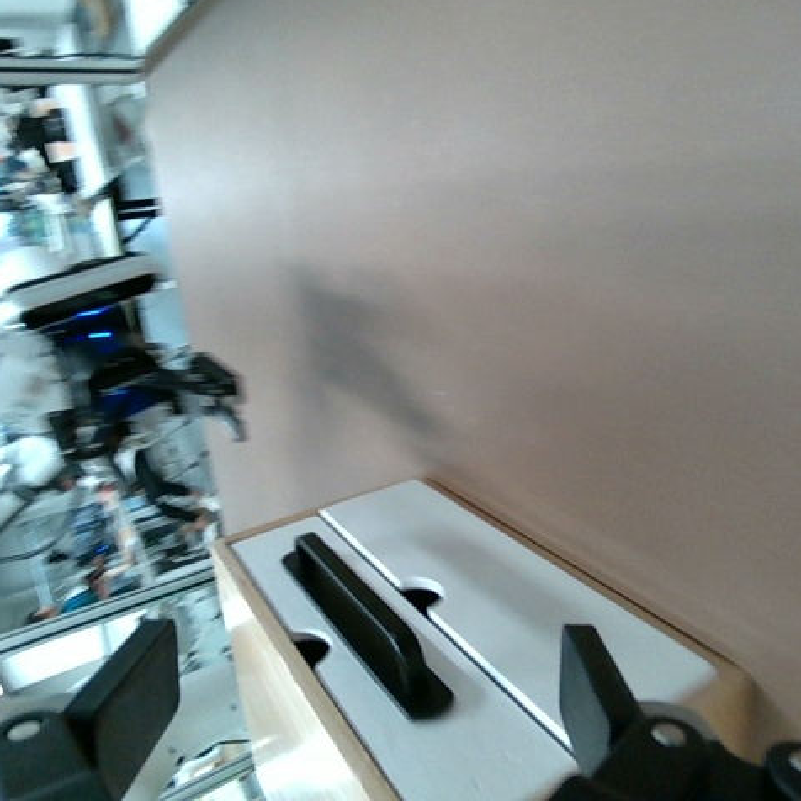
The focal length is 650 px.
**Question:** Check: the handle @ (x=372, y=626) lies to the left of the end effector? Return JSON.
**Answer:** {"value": true}

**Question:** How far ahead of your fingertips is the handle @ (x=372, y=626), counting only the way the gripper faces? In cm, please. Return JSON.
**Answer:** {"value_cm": 21.1}

